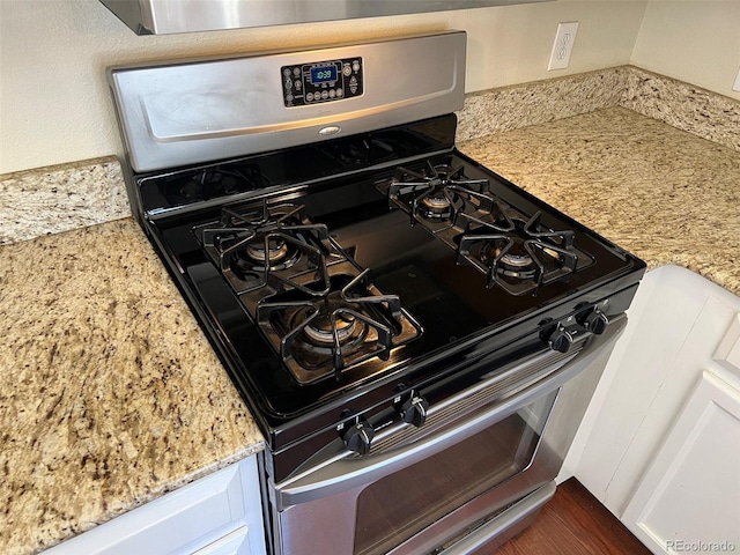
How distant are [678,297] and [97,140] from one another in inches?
44.3

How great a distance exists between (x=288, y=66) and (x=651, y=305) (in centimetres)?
86

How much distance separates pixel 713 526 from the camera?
1.17m

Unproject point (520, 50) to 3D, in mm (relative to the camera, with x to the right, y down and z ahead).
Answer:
(383, -576, 1418)

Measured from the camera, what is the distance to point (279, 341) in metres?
0.76

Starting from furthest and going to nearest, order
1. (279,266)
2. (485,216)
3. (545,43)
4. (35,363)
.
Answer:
(545,43) → (485,216) → (279,266) → (35,363)

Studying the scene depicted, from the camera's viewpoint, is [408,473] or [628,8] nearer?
[408,473]

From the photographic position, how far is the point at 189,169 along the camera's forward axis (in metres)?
0.99

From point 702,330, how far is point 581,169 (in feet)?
1.49

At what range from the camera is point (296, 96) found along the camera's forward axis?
103cm

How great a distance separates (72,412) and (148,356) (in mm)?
116

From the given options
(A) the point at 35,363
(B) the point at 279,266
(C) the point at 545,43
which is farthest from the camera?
(C) the point at 545,43

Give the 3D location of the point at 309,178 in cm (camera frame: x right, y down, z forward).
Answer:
(-12, -20, 114)

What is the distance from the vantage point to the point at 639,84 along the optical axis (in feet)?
5.36

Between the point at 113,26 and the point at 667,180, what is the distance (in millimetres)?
1187

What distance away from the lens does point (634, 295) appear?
3.48ft

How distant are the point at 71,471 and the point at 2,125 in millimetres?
594

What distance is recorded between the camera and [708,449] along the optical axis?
1128 millimetres

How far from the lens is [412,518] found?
3.30 feet

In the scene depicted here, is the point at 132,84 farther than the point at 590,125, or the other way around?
the point at 590,125

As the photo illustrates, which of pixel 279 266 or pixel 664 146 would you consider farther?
pixel 664 146

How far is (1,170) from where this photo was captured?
923 millimetres

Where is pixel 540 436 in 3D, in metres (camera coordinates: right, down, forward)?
(0.34, 0.32, 1.13)
